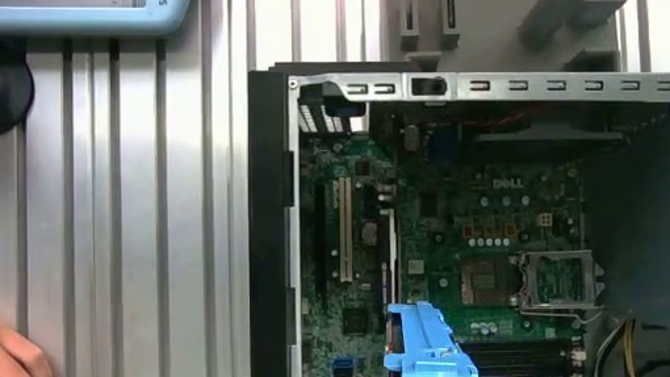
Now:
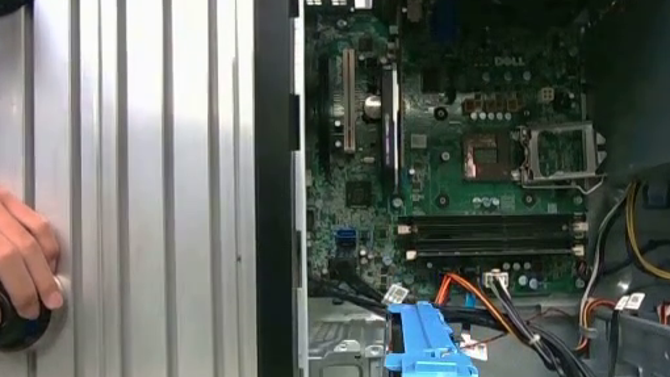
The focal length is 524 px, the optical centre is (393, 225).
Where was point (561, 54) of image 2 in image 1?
[560, 176]
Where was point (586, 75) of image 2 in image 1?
[585, 195]
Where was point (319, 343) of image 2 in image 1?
out of view
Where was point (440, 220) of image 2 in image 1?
hidden
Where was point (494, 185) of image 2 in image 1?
[492, 311]
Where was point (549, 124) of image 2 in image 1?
[548, 249]
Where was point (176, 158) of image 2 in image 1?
[171, 280]
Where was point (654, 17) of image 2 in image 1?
[655, 174]
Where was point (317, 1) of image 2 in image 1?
[312, 129]
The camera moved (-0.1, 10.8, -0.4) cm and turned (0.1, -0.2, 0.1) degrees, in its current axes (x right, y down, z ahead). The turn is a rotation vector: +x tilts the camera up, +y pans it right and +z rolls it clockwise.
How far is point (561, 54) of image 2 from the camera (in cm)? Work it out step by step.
In image 1: (560, 176)
Lens distortion: small
Corrected for the turn = (560, 176) rotated by (-0.1, 0.2, -0.1) degrees = (562, 177)
Disparity in y = 177 − 54 = 123 px
Pixels from centre = 177 − 225 = -48 px
Depth = (focal length × move down − pixels from centre × move ahead) / disparity = (524 × 10.8 − (-48) × (-0.4)) / 123 = (5659.2 − 19.2) / 123 = 5640 / 123 = 45.9 cm
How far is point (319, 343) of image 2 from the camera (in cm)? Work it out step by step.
In image 1: out of view, so can't triangulate
Depth ≈ 33.1 cm
